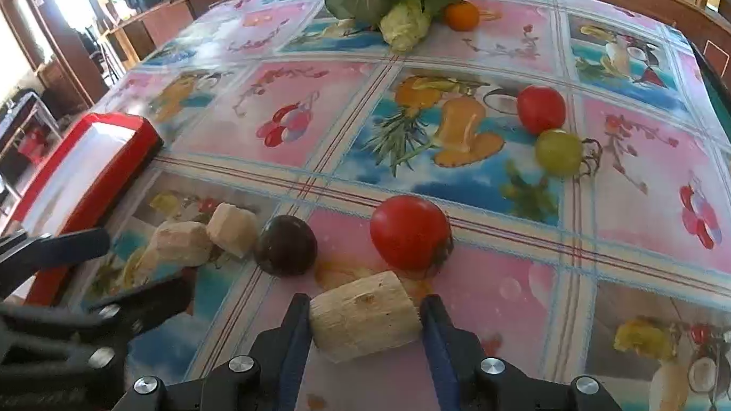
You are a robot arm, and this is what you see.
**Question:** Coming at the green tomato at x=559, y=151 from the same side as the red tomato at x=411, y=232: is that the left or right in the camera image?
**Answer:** left

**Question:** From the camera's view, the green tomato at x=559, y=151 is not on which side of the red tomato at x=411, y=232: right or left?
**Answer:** left

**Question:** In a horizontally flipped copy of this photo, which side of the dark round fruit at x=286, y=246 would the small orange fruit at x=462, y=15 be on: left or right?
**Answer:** left

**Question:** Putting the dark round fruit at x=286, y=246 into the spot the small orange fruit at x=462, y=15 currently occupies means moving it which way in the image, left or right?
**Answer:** right

